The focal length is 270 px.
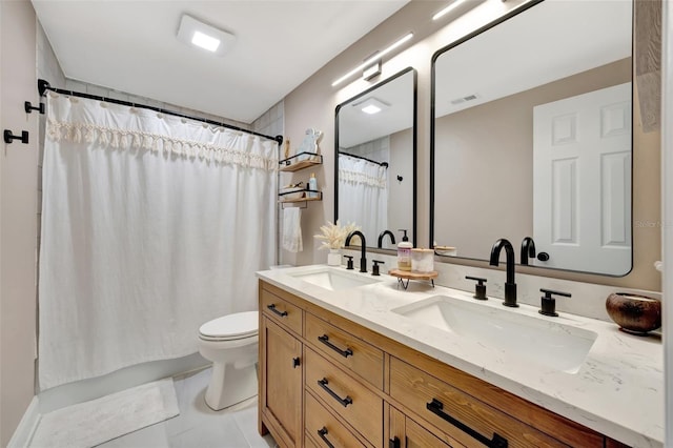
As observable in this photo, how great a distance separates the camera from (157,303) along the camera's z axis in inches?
79.0

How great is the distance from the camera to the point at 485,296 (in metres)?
1.05

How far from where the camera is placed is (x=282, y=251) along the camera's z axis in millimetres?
2588

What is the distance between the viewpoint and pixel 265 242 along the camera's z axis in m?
2.55

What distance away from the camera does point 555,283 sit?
94 centimetres

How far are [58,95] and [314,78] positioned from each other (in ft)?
5.31

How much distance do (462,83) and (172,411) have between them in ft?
8.12

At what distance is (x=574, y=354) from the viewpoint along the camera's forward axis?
76 cm

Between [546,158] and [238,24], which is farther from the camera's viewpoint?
[238,24]

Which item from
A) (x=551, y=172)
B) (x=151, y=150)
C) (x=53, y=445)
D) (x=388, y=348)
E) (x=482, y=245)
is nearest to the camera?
(x=388, y=348)

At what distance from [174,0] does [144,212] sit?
52.2 inches

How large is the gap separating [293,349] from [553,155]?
1.27 m

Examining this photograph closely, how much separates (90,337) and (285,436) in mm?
1481

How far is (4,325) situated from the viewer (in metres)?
1.22

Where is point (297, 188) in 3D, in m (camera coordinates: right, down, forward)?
(-0.31, -0.27, 2.13)

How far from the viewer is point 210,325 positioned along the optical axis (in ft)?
5.99

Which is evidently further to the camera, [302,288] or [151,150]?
[151,150]

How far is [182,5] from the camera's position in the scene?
1449 mm

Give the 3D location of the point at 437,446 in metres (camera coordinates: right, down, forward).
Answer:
(0.24, 0.53, 0.66)

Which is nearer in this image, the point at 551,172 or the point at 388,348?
the point at 388,348

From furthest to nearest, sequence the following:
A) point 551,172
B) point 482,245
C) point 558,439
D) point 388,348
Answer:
point 482,245, point 551,172, point 388,348, point 558,439

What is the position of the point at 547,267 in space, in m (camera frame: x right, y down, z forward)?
(0.76, 0.16, 0.98)

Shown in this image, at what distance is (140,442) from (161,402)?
34 cm
